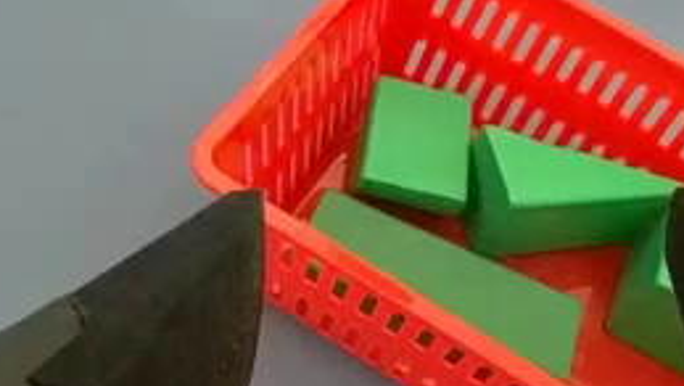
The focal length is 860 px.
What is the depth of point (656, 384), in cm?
23.3
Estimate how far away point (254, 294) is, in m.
0.096
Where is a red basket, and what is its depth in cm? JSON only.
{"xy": [442, 17], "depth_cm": 25.7}
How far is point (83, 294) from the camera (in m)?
0.074
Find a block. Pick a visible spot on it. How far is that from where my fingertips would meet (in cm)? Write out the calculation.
Where the fingertips would meet: pixel (465, 221), depth ≈ 10.9 cm
Block: pixel (513, 308), depth ≈ 21.9 cm
Ahead = object depth - fingertip depth = 21.9 - 10.9 = 11.0 cm
Right of the fingertips ≈ 2.3 cm
Down from the fingertips ≈ 4.1 cm
Straight-line distance = √(ahead² + right² + down²) = √(11.0² + 2.3² + 4.1²) = 12.0 cm
